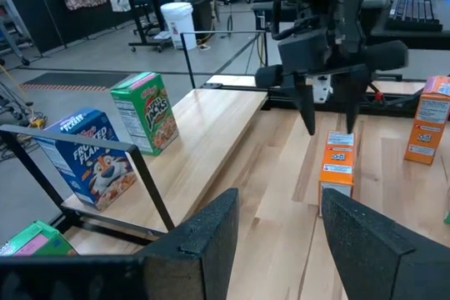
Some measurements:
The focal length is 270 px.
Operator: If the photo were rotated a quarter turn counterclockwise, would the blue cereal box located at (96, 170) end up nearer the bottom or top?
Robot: bottom
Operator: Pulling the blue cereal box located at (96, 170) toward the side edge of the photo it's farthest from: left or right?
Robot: right
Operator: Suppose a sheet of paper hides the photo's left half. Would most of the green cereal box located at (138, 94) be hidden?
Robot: yes
